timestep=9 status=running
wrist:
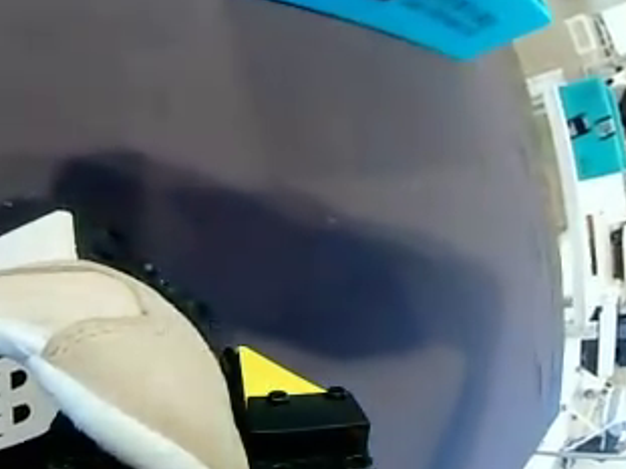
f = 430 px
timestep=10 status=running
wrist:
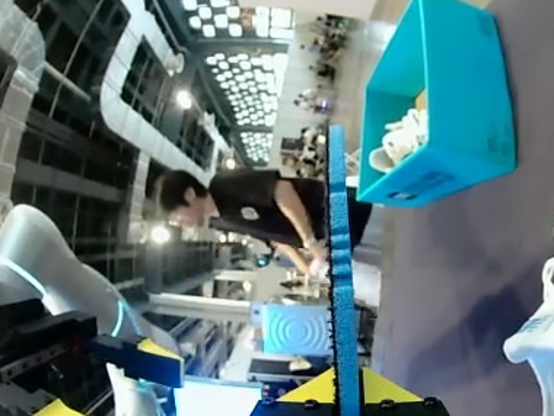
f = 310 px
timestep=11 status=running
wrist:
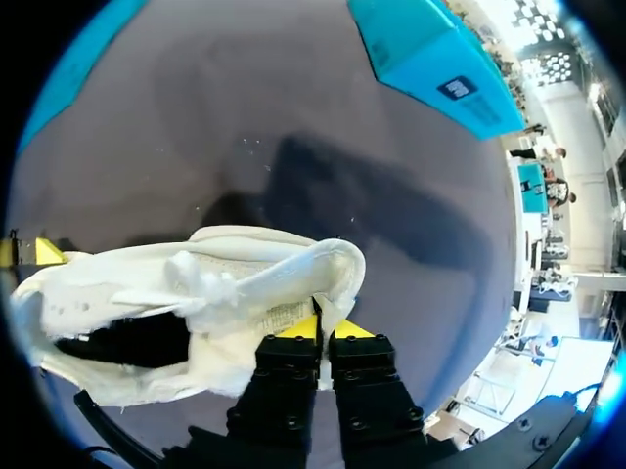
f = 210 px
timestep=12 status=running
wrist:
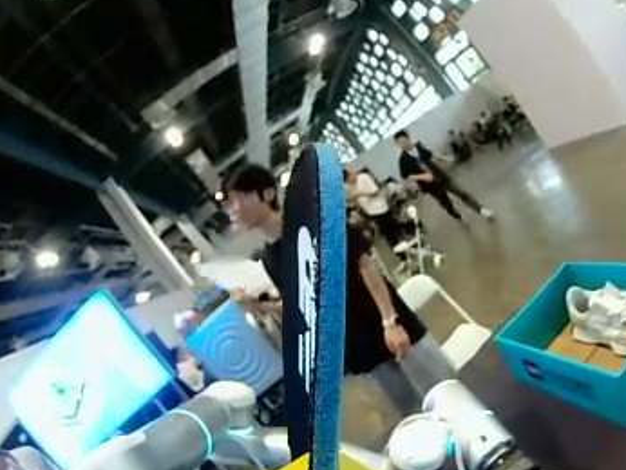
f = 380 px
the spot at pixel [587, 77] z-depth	167 inches
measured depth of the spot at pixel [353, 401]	116 inches
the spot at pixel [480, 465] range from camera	19 inches
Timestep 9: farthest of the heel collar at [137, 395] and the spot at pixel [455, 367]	the spot at pixel [455, 367]
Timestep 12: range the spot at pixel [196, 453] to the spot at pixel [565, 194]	180 inches
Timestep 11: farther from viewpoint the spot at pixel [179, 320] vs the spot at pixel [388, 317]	the spot at pixel [388, 317]
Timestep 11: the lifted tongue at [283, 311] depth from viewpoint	5 inches
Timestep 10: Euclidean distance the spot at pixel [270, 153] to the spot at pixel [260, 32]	124 inches
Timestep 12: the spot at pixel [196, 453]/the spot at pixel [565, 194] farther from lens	the spot at pixel [565, 194]
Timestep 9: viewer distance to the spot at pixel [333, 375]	11 inches
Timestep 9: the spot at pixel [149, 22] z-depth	9 inches
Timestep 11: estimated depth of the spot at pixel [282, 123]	6 inches
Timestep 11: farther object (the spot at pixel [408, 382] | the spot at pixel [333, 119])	the spot at pixel [408, 382]
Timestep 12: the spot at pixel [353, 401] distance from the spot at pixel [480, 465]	105 inches
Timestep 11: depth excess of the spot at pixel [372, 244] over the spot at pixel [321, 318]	4 inches
